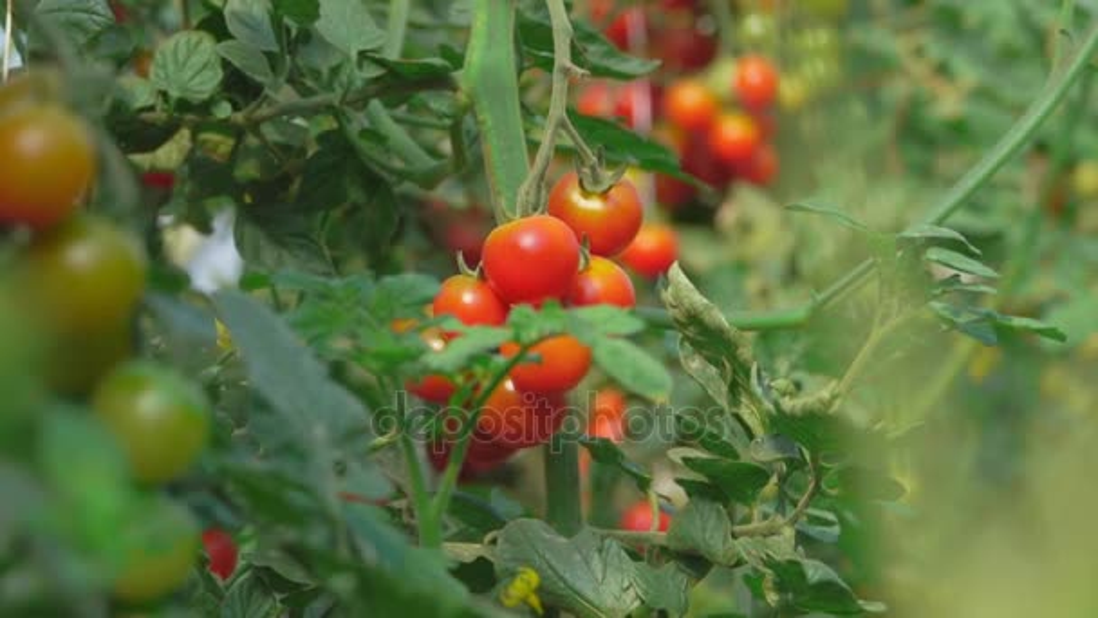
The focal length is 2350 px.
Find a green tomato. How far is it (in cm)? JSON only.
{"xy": [83, 277], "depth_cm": 53.4}
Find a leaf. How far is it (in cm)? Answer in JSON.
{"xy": [710, 346], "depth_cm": 76.3}
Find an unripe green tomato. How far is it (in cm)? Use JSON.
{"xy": [154, 418], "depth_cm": 53.2}
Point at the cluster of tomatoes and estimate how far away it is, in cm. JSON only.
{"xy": [535, 280], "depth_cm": 71.9}
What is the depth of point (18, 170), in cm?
53.6
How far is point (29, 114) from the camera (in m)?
0.54
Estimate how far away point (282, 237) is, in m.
0.86
